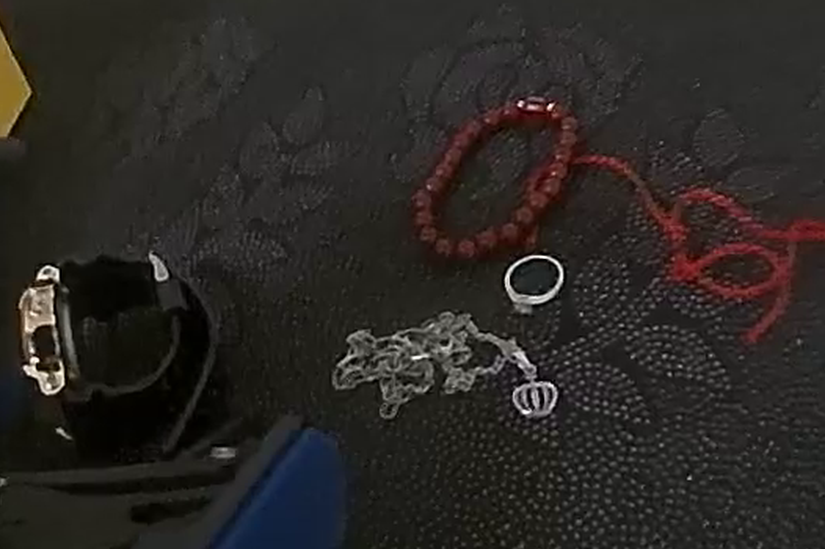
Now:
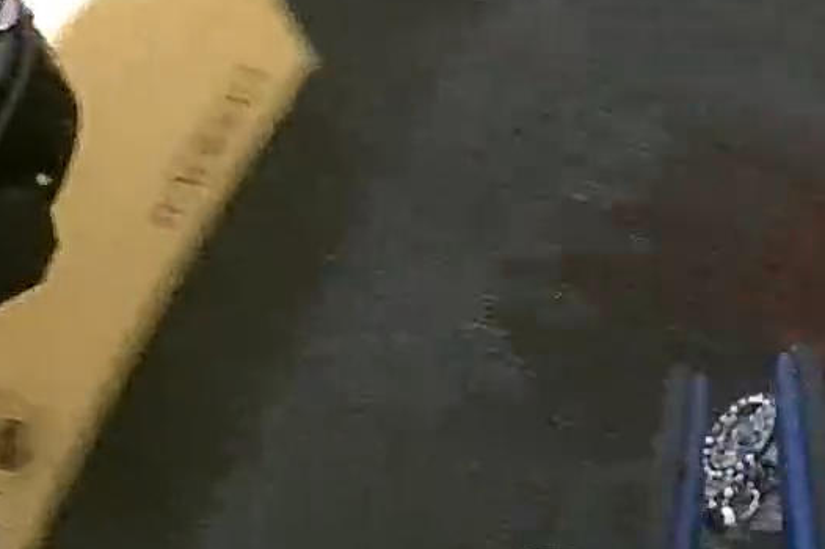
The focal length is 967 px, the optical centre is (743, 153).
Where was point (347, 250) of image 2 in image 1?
[73, 236]
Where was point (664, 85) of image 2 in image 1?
[330, 72]
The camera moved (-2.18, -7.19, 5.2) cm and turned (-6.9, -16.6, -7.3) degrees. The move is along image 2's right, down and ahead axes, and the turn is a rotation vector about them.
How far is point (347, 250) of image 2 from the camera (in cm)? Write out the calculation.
Same point in image 1: (73, 236)
Lens distortion: too large to triangulate
Depth by eye ≈ 32.8 cm
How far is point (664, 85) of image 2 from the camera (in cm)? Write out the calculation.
Same point in image 1: (330, 72)
Lens distortion: too large to triangulate
Depth by eye ≈ 35.7 cm
